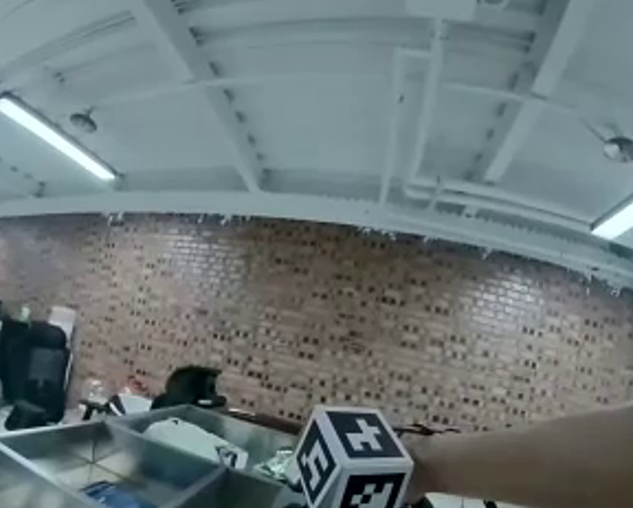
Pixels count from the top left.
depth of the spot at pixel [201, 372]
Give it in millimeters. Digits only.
1389
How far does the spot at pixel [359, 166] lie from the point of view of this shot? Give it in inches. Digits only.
108.7
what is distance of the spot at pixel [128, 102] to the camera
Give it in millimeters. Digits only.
2205
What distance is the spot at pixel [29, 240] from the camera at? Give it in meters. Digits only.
3.036
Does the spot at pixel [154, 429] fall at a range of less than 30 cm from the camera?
Nope.
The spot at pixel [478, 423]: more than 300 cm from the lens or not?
Nope.
